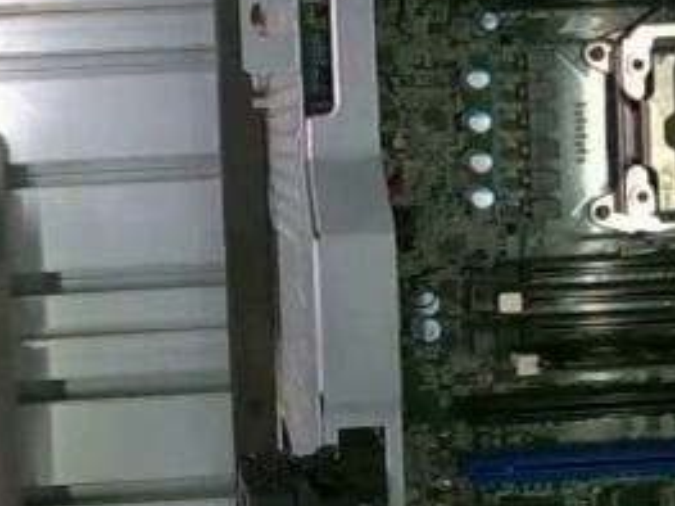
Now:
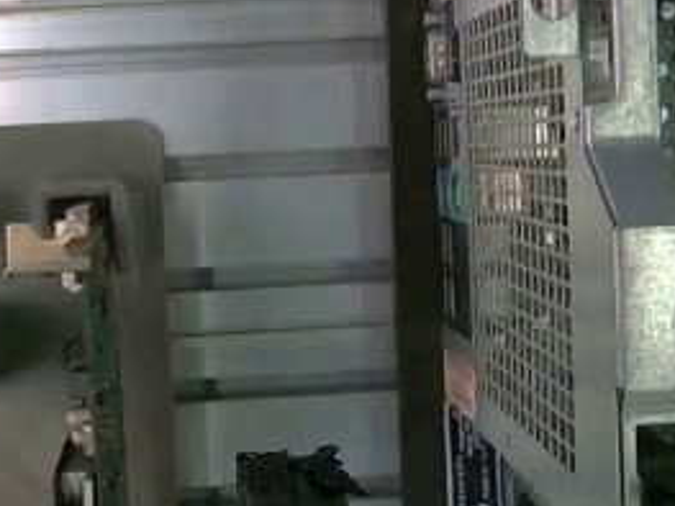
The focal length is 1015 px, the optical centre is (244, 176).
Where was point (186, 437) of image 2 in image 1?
[29, 437]
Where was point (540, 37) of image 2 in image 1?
[258, 53]
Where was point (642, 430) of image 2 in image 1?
[345, 433]
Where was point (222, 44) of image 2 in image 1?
[64, 54]
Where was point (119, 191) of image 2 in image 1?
out of view
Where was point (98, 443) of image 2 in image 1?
out of view
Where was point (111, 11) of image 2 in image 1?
out of view
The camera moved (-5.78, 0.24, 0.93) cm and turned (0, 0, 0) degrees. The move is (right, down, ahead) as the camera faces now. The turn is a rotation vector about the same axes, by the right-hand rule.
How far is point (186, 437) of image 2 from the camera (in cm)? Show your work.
In image 1: (29, 437)
Lens distortion: small
Corrected for the turn = (29, 437) rotated by (0, 0, 0) degrees = (29, 437)
Parallax in x = 29 - 186 = -157 px
Pixels from centre = 29 - 244 = -215 px
Depth = (focal length * move right - pixels from centre * move ahead) / parallax = (1015 * (-5.78) - (-215) * 0.93) / (-157) = (-5866.7 - (-199.95)) / (-157) = -5666.75 / (-157) = 36.1 cm
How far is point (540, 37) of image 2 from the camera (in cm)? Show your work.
In image 1: (258, 53)
Lens distortion: small
Corrected for the turn = (258, 53) rotated by (0, 0, 0) degrees = (258, 53)
Parallax in x = 258 - 540 = -282 px
Pixels from centre = 258 - 244 = 14 px
Depth = (focal length * move right - pixels from centre * move ahead) / parallax = (1015 * (-5.78) - 14 * 0.93) / (-282) = (-5866.7 - 13.02) / (-282) = -5879.72 / (-282) = 20.9 cm
